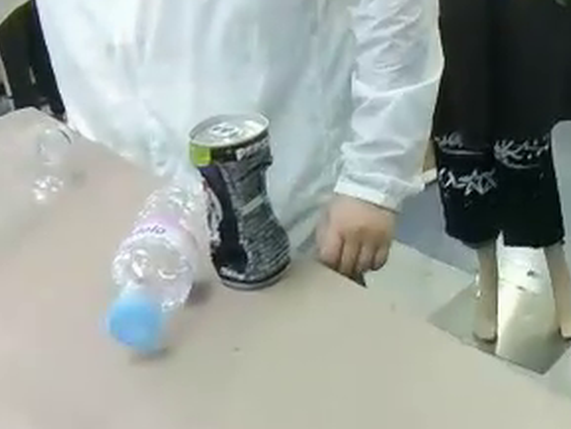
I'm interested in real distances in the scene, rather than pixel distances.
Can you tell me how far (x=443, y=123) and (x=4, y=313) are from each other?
1296 mm

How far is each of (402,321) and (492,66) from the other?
3.967 feet

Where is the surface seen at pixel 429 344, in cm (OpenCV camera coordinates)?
(8.2, 7.4, 39.7)

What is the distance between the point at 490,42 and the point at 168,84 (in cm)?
92.3

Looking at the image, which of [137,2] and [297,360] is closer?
[297,360]

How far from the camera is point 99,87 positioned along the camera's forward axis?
2.782 feet

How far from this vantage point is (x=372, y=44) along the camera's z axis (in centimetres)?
68.9

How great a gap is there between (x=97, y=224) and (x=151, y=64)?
0.230 meters

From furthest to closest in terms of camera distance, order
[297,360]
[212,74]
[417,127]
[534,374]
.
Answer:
[534,374], [212,74], [417,127], [297,360]

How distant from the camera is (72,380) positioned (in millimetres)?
430

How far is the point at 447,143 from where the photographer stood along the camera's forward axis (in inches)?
66.28

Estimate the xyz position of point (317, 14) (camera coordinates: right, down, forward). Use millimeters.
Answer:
(30, -222, 772)

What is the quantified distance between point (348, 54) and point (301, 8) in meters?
0.075

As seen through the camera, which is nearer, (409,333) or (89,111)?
(409,333)

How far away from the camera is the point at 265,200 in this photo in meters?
0.475

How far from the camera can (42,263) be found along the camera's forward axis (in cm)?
59.5

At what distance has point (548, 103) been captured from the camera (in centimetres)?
152.8

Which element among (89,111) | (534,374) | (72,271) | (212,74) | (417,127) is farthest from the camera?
(534,374)

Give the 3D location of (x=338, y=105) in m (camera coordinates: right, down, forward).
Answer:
(0.058, -0.123, 0.796)

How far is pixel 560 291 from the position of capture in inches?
71.11

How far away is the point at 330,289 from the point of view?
18.55 inches

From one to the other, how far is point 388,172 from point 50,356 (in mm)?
372
